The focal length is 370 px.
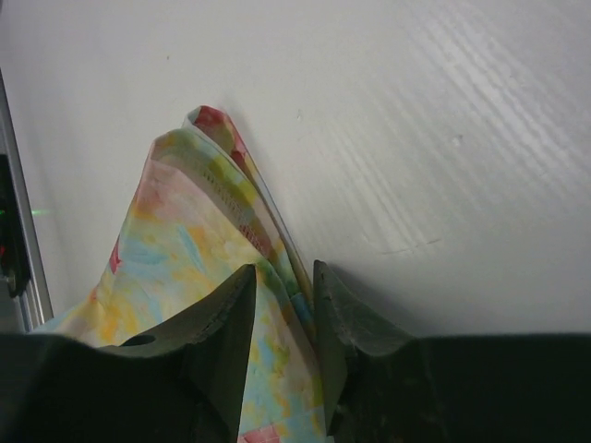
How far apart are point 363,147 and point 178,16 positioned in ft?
0.426

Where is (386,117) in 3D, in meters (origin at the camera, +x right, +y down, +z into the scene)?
(0.029, -0.034, 0.117)

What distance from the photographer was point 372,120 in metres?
0.120

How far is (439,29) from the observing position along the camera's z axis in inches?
4.14

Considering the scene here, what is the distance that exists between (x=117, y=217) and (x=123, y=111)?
2.68 inches

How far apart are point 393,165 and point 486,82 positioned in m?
0.034

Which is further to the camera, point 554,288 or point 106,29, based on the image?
point 106,29

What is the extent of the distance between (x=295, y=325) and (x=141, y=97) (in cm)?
16.1

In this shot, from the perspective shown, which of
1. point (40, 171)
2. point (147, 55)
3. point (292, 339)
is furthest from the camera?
point (40, 171)

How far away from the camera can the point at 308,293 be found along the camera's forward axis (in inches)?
5.59

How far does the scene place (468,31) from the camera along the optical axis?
0.329 feet

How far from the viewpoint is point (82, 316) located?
0.243m

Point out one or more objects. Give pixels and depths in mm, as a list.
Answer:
- skirt (185, 249): 176 mm

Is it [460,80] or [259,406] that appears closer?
[460,80]

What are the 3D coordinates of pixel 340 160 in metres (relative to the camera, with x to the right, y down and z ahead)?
(0.015, -0.023, 0.129)

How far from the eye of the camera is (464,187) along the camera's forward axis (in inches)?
4.09

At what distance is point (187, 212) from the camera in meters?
0.166

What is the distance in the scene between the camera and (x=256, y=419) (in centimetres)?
15.3
